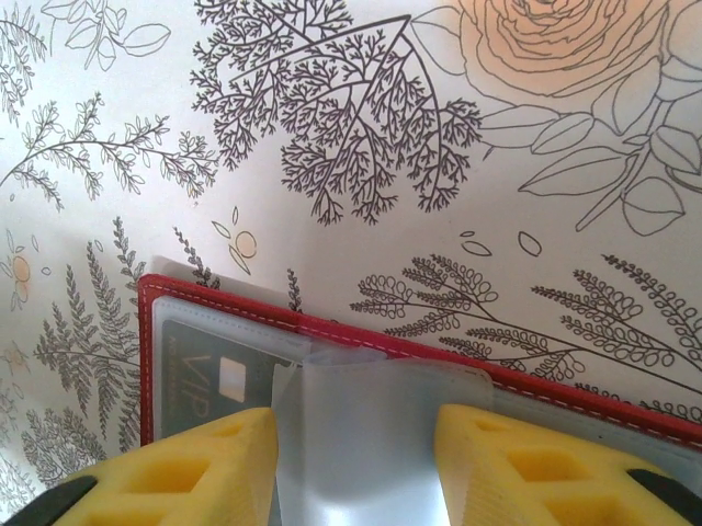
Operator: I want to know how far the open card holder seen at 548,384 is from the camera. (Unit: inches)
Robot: 3.3 inches
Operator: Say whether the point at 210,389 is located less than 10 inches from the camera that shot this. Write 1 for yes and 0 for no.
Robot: 1
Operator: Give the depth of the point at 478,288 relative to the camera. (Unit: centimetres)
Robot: 8.9 centimetres
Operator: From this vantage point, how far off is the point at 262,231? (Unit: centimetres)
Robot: 11.4 centimetres
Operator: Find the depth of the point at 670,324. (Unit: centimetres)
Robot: 7.4 centimetres
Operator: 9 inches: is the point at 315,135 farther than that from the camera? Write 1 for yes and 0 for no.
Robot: 0
